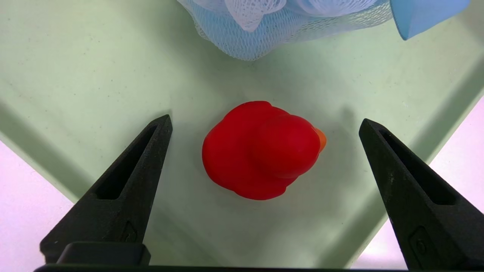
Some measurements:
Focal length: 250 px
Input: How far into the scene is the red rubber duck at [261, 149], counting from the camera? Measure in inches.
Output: 4.0 inches
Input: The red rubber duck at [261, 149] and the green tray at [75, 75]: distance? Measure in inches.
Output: 4.0 inches
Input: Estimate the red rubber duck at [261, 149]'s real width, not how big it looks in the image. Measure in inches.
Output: 1.8 inches
